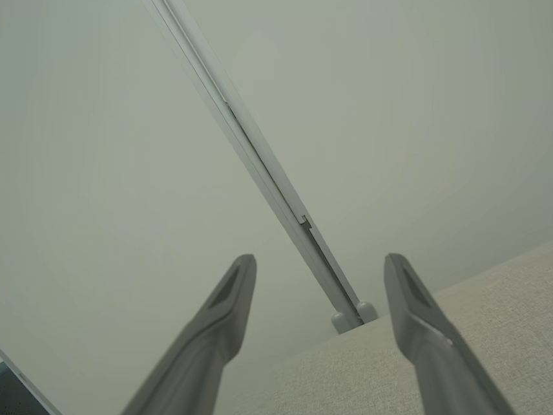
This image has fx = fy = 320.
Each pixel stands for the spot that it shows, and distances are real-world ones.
Can you estimate how far the spot at column 499, row 143 is from the spot at column 316, row 119?
=> 39 centimeters.
Would the spot at column 473, row 153 be more than 50 centimeters from the camera in this shot? Reply YES or NO.
=> YES.
Estimate the distance between the camera and the spot at column 468, row 324.
=> 32 centimeters.
